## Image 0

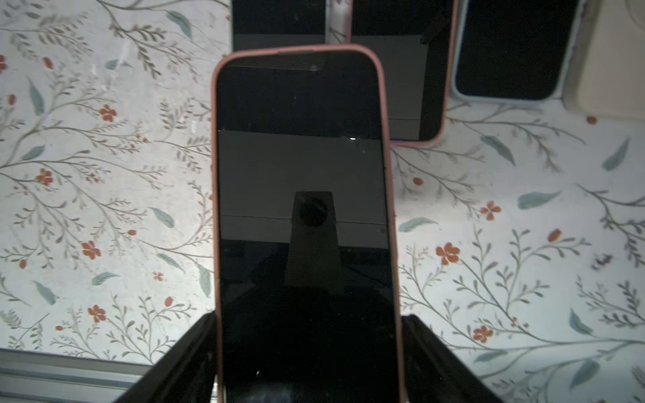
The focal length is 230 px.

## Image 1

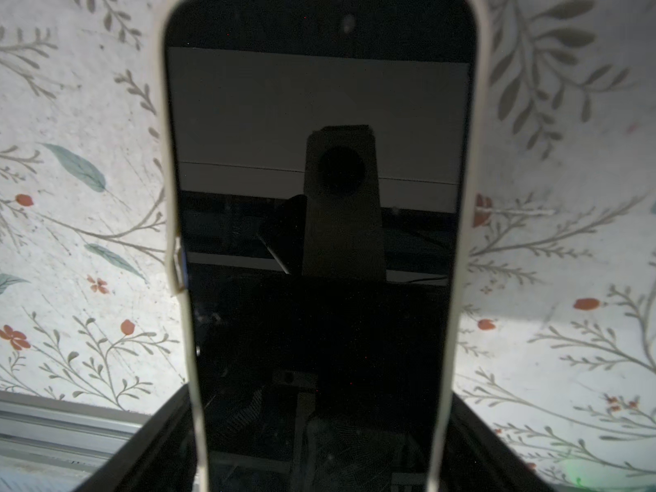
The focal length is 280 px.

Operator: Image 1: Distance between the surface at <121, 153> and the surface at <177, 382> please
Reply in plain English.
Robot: Going straight from the surface at <121, 153> to the surface at <177, 382> covers 12.2 cm.
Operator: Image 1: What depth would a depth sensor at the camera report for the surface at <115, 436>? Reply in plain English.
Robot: The surface at <115, 436> is at a depth of 19.3 cm.
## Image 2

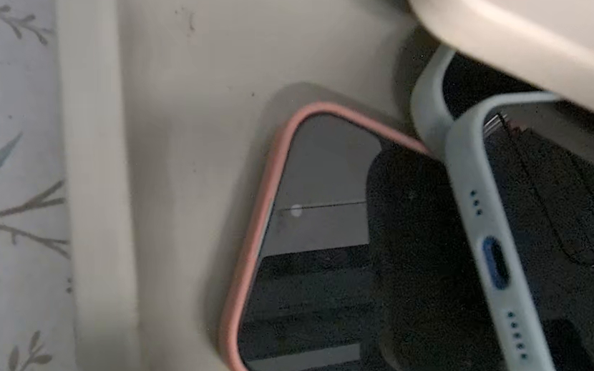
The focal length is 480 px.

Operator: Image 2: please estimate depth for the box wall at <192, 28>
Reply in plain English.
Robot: Along the camera's viewing axis, the box wall at <192, 28> is 13.5 cm out.
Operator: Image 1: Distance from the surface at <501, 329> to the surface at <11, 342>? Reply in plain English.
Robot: The surface at <501, 329> lies at a distance from the surface at <11, 342> of about 26.9 cm.
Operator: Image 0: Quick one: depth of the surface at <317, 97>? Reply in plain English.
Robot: Looking through the camera, the surface at <317, 97> is about 9.7 cm away.
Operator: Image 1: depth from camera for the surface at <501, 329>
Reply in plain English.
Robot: The distance from the camera to the surface at <501, 329> is 12.2 cm.
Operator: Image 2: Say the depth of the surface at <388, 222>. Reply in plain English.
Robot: Seen from the camera, the surface at <388, 222> lies at a depth of 13.6 cm.
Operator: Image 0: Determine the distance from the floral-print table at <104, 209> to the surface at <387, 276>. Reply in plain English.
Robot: In the real scene, the floral-print table at <104, 209> and the surface at <387, 276> are separated by 25.7 cm, point to point.
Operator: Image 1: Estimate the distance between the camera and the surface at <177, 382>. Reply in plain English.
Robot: The distance from the camera to the surface at <177, 382> comes out to 16.0 cm.
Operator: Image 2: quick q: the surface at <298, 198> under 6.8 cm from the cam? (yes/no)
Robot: No
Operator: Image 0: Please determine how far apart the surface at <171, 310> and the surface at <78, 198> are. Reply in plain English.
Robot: Between the surface at <171, 310> and the surface at <78, 198>, the distance is 13.2 cm.
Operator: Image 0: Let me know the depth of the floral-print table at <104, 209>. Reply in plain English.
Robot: The floral-print table at <104, 209> has a depth from the camera of 21.3 cm.
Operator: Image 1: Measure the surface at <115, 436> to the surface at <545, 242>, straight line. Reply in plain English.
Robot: In the real scene, the surface at <115, 436> and the surface at <545, 242> are separated by 27.9 cm, point to point.
